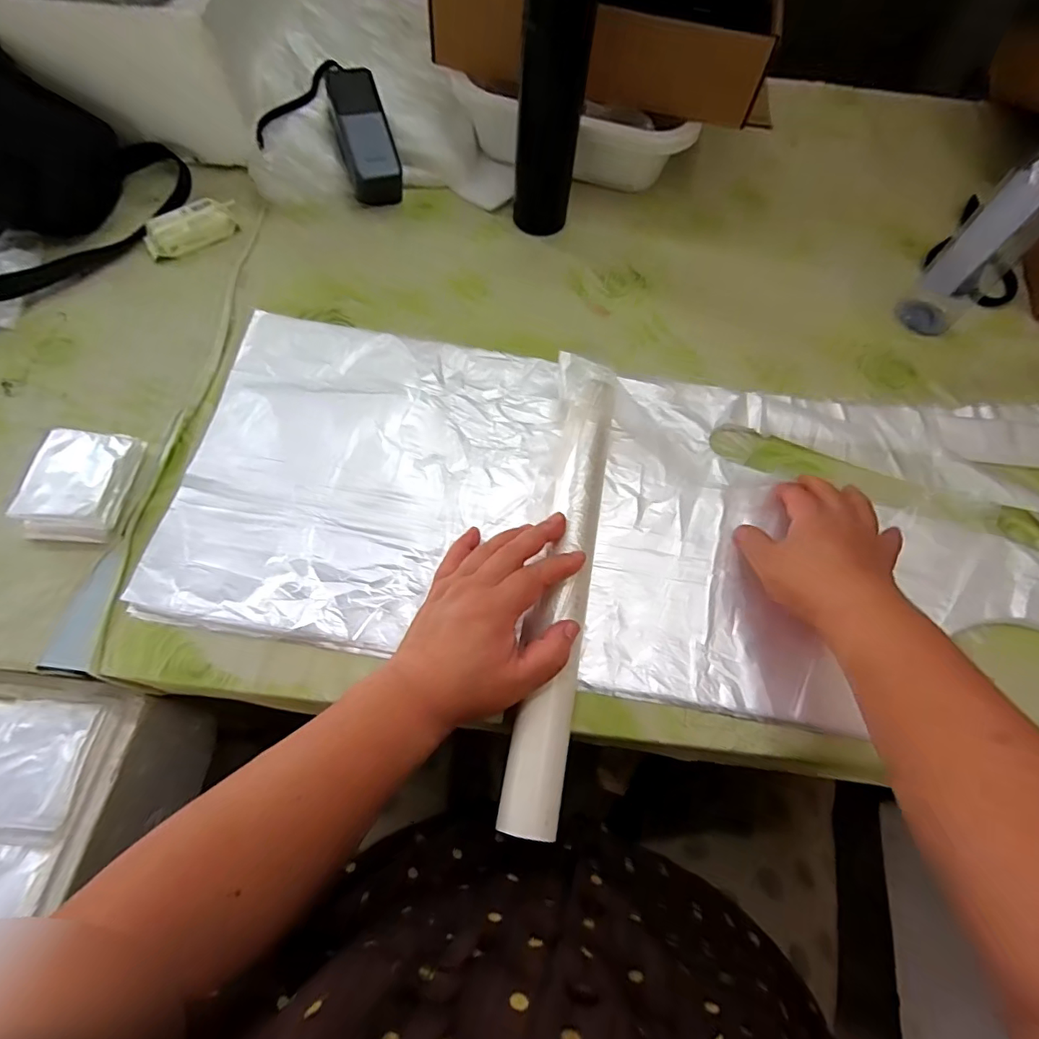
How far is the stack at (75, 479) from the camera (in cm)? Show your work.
Edge pixels: (95, 432), (54, 541)
Physical span: about 9.5 cm
Span in the image = sqrt((95 - 54)^2 + (541 - 432)^2) = 116 px
Focal length: about 530 px
Depth = focal length * physical span / span in the image = 530 * 9.5 / 116 = 43.4 cm
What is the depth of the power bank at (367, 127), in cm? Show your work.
Edge pixels: (342, 67), (385, 206)
Physical span: about 16.2 cm
Span in the image = sqrt((385 - 342)^2 + (206 - 67)^2) = 145 px
Depth = focal length * physical span / span in the image = 530 * 16.2 / 145 = 59.2 cm
